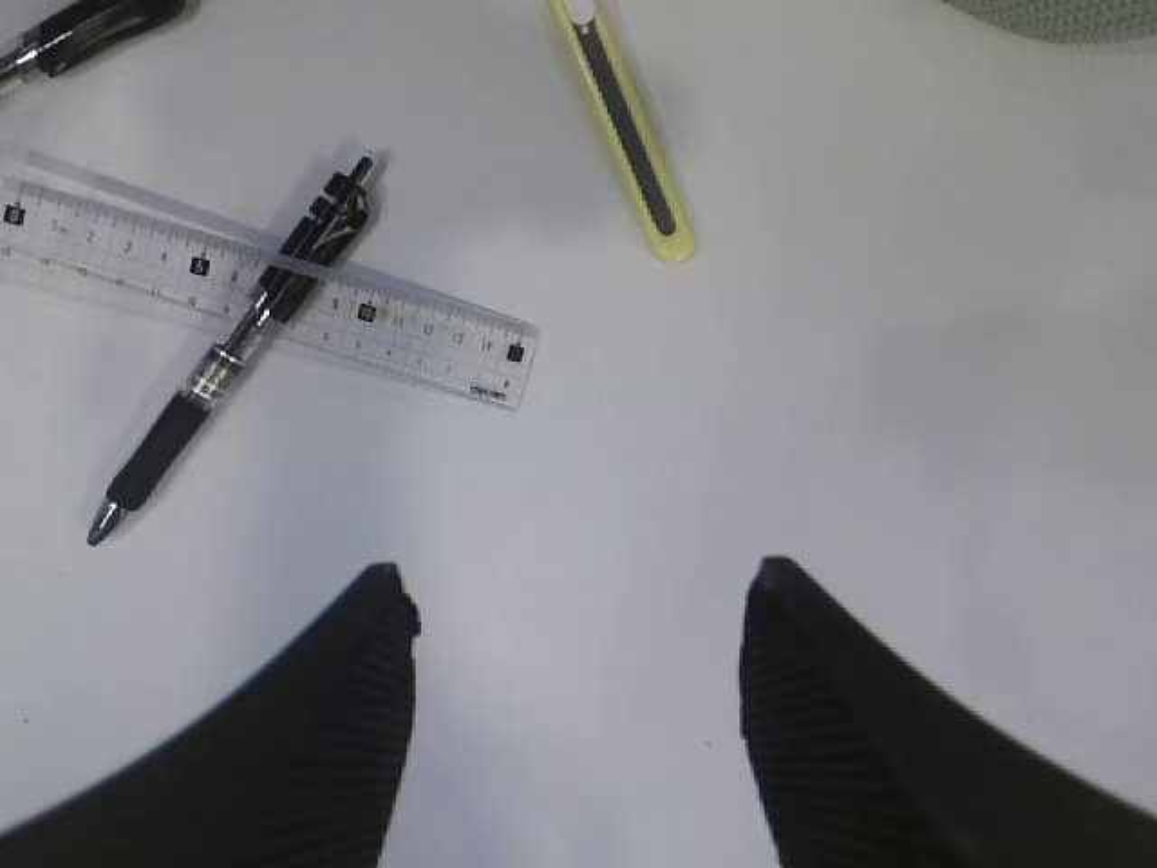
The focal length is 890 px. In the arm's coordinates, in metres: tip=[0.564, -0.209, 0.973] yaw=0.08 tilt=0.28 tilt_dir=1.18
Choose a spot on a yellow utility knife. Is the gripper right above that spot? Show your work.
Yellow utility knife: pixel (620, 113)
Where the gripper would land: (494, 381)
Error right in the picture ≈ 0.043 m
Error up in the picture ≈ 0.087 m
Picture right, in the arm's axes = (cos(yaw), sin(yaw)) = (cos(0.08), sin(0.08)) = (0.997, 0.080)
Picture up, in the arm's axes = (-sin(yaw), cos(yaw)) = (-0.080, 0.997)
Move = error right × picture right + error up × picture up = 0.043 × (0.997, 0.080) + 0.087 × (-0.080, 0.997) = (0.036, 0.090) m
Target = tip + move = (0.564, -0.209) + (0.036, 0.090) = (0.600, -0.119) m
Length of the move = √(0.036² + 0.090²) = 0.097 m
Lined up (within 0.02 m)? 0.097 ≥ 0.02, so no
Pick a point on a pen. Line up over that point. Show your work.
Pen: pixel (335, 221)
Where the gripper would land: (494, 381)
Error right in the picture ≈ -0.049 m
Error up in the picture ≈ 0.052 m
Picture right, in the arm's axes = (cos(yaw), sin(yaw)) = (cos(0.08), sin(0.08)) = (0.997, 0.080)
Picture up, in the arm's axes = (-sin(yaw), cos(yaw)) = (-0.080, 0.997)
Move = error right × picture right + error up × picture up = -0.049 × (0.997, 0.080) + 0.052 × (-0.080, 0.997) = (-0.053, 0.048) m
Target = tip + move = (0.564, -0.209) + (-0.053, 0.048) = (0.511, -0.161) m
Length of the move = √((-0.053)² + 0.048²) = 0.072 m
Lined up already (within 0.02 m)? 0.072 ≥ 0.02, so no
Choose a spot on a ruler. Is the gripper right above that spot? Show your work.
Ruler: pixel (75, 245)
Where the gripper would land: (494, 381)
Error right in the picture ≈ -0.121 m
Error up in the picture ≈ 0.045 m
Picture right, in the arm's axes = (cos(yaw), sin(yaw)) = (cos(0.08), sin(0.08)) = (0.997, 0.080)
Picture up, in the arm's axes = (-sin(yaw), cos(yaw)) = (-0.080, 0.997)
Move = error right × picture right + error up × picture up = -0.121 × (0.997, 0.080) + 0.045 × (-0.080, 0.997) = (-0.124, 0.035) m
Target = tip + move = (0.564, -0.209) + (-0.124, 0.035) = (0.440, -0.174) m
Length of the move = √((-0.124)² + 0.035²) = 0.129 m
Lined up (within 0.02 m)? 0.129 ≥ 0.02, so no
